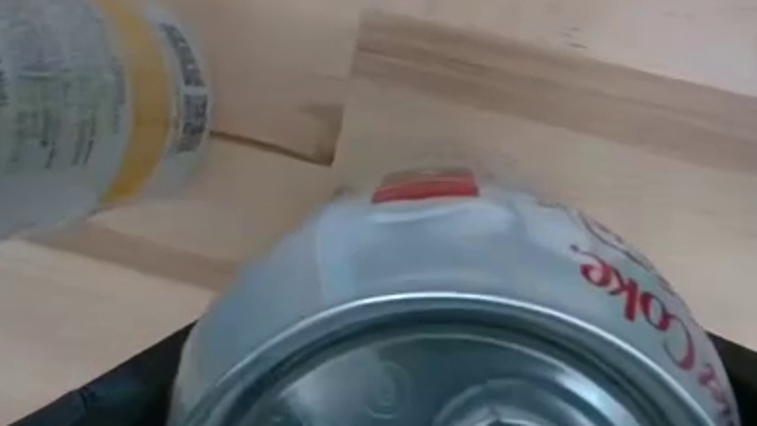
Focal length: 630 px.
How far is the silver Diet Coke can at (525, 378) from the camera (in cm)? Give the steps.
Real size ~ 6.4 cm
Opposite edges: (178, 378), (725, 378)
Size in the image = 725 - 178 = 547 px
Depth = focal length * real size / size in the image = 630 * 6.4 / 547 = 7.4 cm
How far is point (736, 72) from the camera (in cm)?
15.8
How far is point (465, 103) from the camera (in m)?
0.166
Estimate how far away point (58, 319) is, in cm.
18.9
